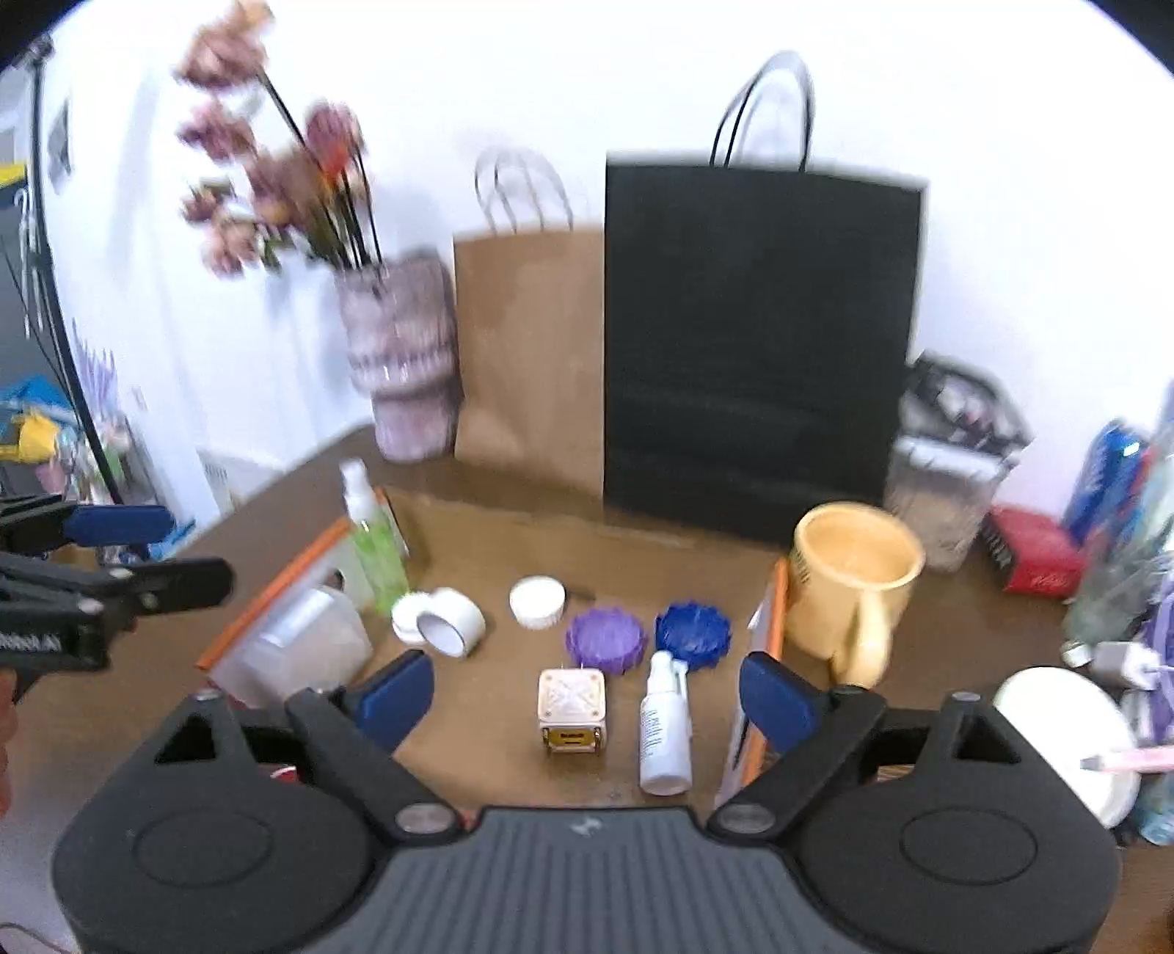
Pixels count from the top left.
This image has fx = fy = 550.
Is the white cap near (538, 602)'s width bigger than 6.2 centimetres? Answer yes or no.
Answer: No.
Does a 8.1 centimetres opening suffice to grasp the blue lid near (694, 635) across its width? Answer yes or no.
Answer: Yes.
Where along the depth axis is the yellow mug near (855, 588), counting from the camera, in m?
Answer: 0.321 metres.
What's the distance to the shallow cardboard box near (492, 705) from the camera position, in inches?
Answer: 13.7 inches.
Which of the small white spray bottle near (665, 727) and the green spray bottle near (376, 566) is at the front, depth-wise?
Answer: The small white spray bottle.
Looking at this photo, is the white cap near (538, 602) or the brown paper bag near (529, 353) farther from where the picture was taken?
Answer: The brown paper bag.
